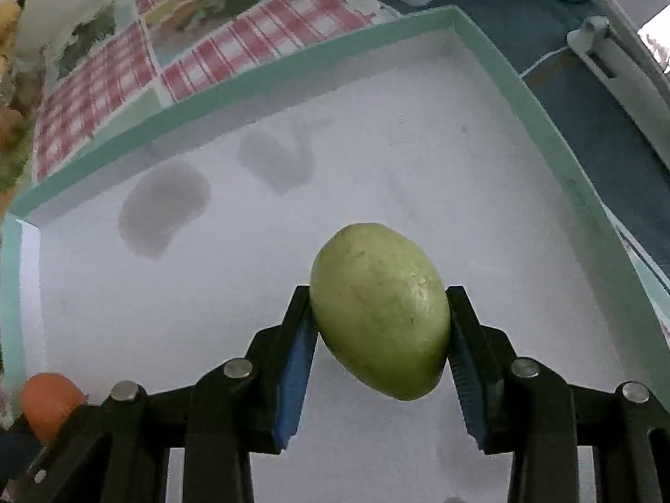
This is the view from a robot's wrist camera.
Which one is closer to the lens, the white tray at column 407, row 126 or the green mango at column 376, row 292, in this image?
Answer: The green mango is in front.
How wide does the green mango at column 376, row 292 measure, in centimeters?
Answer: Something like 4.7 cm.
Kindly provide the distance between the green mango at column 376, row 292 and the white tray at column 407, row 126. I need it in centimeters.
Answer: Somewhere around 10.3 cm.
